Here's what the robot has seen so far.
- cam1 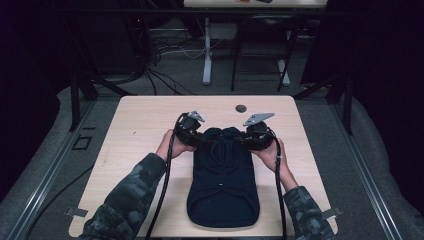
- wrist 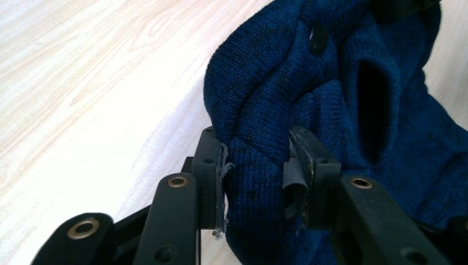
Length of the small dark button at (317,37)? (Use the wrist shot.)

0.012 metres.

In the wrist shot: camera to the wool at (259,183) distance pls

0.085 metres.

